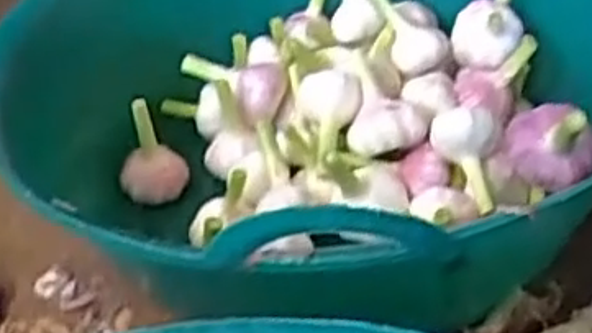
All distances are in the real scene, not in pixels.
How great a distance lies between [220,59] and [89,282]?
27.1cm

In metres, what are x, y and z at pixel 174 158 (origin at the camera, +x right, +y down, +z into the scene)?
(-0.111, -0.008, 0.878)

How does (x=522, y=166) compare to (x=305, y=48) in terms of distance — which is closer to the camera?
(x=522, y=166)

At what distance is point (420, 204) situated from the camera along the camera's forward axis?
0.77 meters

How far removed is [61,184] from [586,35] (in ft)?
1.66

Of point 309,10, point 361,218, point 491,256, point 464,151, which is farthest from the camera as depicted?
point 309,10

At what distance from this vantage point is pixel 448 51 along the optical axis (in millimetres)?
911

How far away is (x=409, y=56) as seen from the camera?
2.942 ft

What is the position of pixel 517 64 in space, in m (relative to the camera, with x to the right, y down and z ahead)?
(0.195, -0.090, 0.835)

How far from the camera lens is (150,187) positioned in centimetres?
87.3

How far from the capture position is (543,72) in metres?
0.83

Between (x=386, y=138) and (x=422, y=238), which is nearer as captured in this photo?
(x=422, y=238)

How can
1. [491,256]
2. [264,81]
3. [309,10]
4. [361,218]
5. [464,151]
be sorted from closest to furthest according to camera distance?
[361,218] < [491,256] < [464,151] < [264,81] < [309,10]

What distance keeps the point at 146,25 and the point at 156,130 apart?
101 millimetres

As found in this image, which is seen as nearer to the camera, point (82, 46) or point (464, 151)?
point (464, 151)

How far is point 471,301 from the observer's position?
665 mm

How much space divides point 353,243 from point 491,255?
0.370 feet

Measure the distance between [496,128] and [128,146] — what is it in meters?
0.37

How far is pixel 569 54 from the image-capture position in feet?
2.61

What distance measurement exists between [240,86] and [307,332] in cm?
39.4

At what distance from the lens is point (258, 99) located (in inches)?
34.53

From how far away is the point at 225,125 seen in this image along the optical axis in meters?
0.89

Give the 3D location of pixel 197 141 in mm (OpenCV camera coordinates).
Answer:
(-93, -23, 906)
